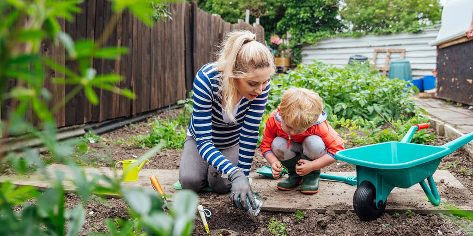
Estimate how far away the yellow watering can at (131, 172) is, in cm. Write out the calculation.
Edge pixels: (117, 162), (148, 162)
Actual span across the view ≈ 20.9 cm
Span in pixels = 148 - 117 = 31 px
Focal length ≈ 350 px
Depth = focal length × actual span / span in pixels = 350 × 20.9 / 31 = 236.0 cm
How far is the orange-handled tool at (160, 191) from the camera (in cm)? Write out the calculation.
Edge pixels: (151, 176), (167, 209)
Actual span across the view ≈ 19.7 cm
Span in pixels = √((167 - 151)² + (209 - 176)²) = 37 px
Depth = focal length × actual span / span in pixels = 350 × 19.7 / 37 = 186.4 cm
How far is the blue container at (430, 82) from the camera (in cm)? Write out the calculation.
Edge pixels: (429, 75), (429, 90)
Actual span across the view ≈ 35.2 cm
Span in pixels = 90 - 75 = 15 px
Depth = focal length × actual span / span in pixels = 350 × 35.2 / 15 = 821.3 cm
